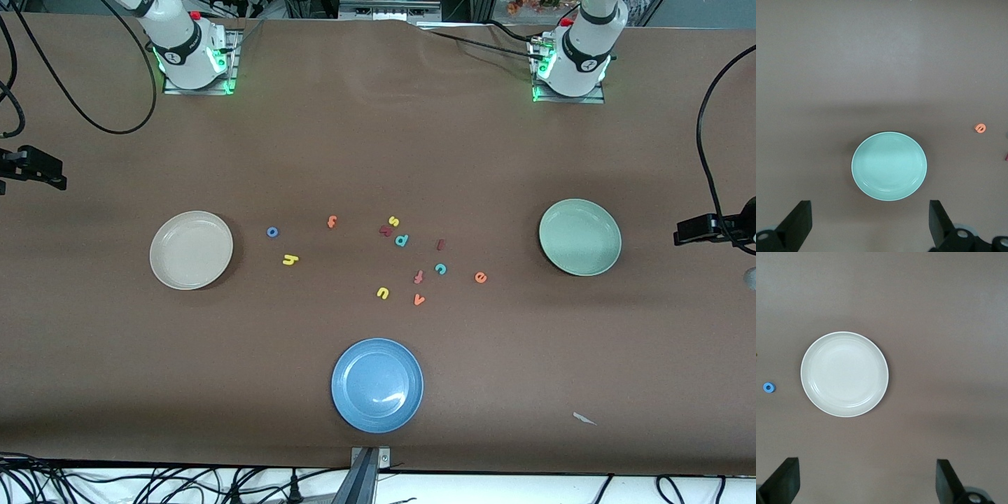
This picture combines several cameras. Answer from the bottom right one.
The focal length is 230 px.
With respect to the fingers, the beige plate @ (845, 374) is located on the left.
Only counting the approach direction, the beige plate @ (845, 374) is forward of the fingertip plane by 0.393 m.
